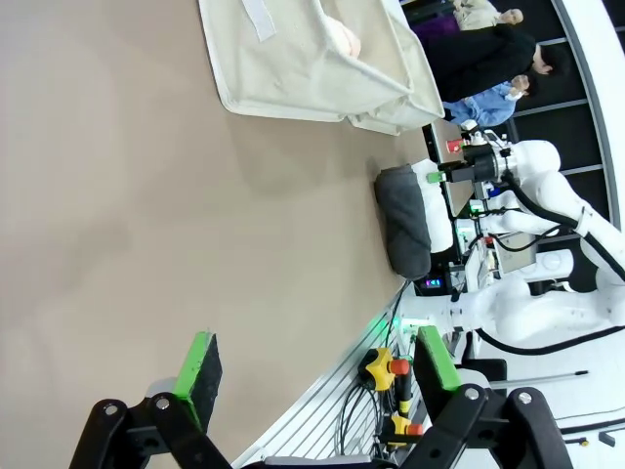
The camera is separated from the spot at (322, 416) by 0.636 metres.
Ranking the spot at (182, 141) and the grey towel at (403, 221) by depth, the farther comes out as the grey towel at (403, 221).
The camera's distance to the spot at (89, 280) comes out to 0.206 metres.
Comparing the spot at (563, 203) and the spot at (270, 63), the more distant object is the spot at (563, 203).
